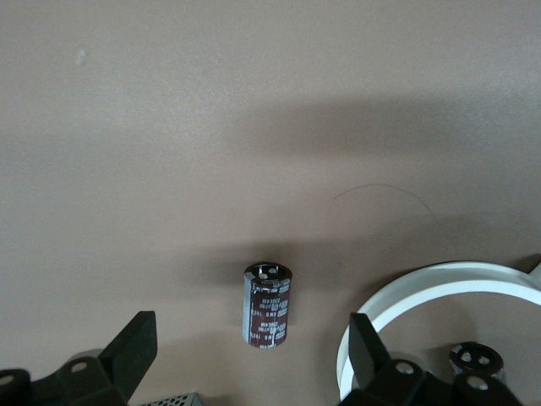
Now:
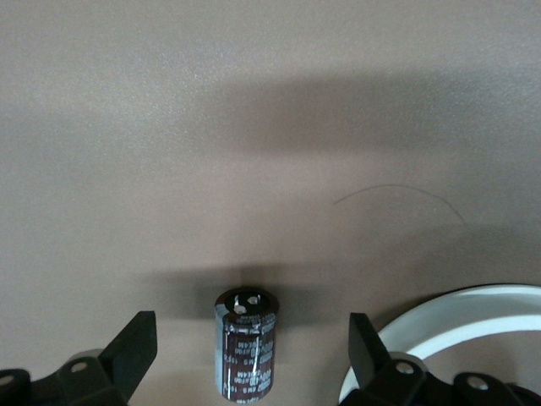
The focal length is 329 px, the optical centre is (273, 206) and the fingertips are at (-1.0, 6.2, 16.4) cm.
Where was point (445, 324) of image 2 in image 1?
[416, 288]
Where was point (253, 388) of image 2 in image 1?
[272, 336]
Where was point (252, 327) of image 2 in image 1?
[273, 287]
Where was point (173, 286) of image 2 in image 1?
[210, 260]
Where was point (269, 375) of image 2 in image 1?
[284, 328]
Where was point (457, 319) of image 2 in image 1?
[427, 285]
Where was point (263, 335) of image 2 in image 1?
[280, 294]
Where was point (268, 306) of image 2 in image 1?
[284, 275]
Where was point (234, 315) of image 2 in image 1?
[259, 279]
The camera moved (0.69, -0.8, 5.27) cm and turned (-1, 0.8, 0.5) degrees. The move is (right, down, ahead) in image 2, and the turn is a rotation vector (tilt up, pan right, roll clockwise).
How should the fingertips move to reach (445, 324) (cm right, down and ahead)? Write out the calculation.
Same point in image 1: (416, 288)
Lens distortion: small
With the camera's turn undone = (416, 288) rotated by (1, -0.8, -0.5) degrees = (411, 280)
Shift in y = 280 - 324 = -44 px
Pixels from centre = 280 - 206 = 74 px
Depth = (focal length * move down - pixels from centre * move ahead) / shift = (329 * (-0.8) - 74 * 5.27) / (-44) = (-263.2 - 389.98) / (-44) = -653.18 / (-44) = 14.8 cm
Right of the camera = (x - centre x) * depth / focal length = (445 - 273) * 14.8 / 329 = 7.7 cm
Down from the camera = (y - centre y) * depth / focal length = (324 - 206) * 14.8 / 329 = 5.3 cm
From the fingertips = (right, down, depth) - fingertips = (7.7, 5.3, 14.8) - (-1.0, 6.2, 16.4) = (8.7, -0.9, -1.6) cm
Is that point where the fingertips would close? no
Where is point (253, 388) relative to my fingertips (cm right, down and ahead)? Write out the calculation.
Same point in image 1: (272, 336)
Lens distortion: small
With the camera's turn undone = (272, 336) rotated by (1, -0.8, -0.5) degrees = (269, 329)
Shift in y = 329 - 388 = -59 px
Pixels from centre = 329 - 206 = 123 px
Depth = (focal length * move down - pixels from centre * move ahead) / shift = (329 * (-0.8) - 123 * 5.27) / (-59) = (-263.2 - 648.21) / (-59) = -911.41 / (-59) = 15.4 cm
Right of the camera = (x - centre x) * depth / focal length = (253 - 273) * 15.4 / 329 = -0.9 cm
Down from the camera = (y - centre y) * depth / focal length = (388 - 206) * 15.4 / 329 = 8.5 cm
From the fingertips = (right, down, depth) - fingertips = (-0.9, 8.5, 15.4) - (-1.0, 6.2, 16.4) = (0.1, 2.3, -1.0) cm
Is that point where the fingertips would close? no
